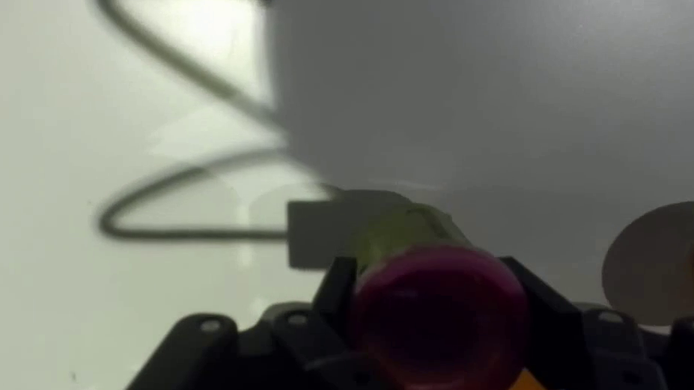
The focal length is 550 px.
From the camera, how far is the spot at (x=612, y=137) (centimeters)? Reply in plain English. -> The spot at (x=612, y=137) appears at a camera distance of 20.1cm.
The spot at (x=224, y=244) and the spot at (x=536, y=18): distance (centimeters)? Reply in plain English. -> From the spot at (x=224, y=244) to the spot at (x=536, y=18) it is 13.7cm.
Depth estimate for the spot at (x=144, y=109), please. Report lengths in centimeters. Reply in plain English. -> In camera coordinates, the spot at (x=144, y=109) has a depth of 19.2cm.
Find the distance between the spot at (x=224, y=244) and the camera. Report lengths in centimeters. Reply in plain English. -> The spot at (x=224, y=244) appears at a camera distance of 21.1cm.
Tell me how far into the scene the spot at (x=536, y=18) sits, measured from the camera. Report lengths in centimeters. Reply in plain English. -> By my estimate, the spot at (x=536, y=18) is 18.6cm from the camera.
What's the straight distance from the spot at (x=144, y=109) over to the spot at (x=612, y=137) (centimeters)? Reply in plain English. -> Straight-line distance, the spot at (x=144, y=109) to the spot at (x=612, y=137): 16.7cm.
Is the spot at (x=490, y=194) out past 8.4cm from the camera? Return a boolean. -> true
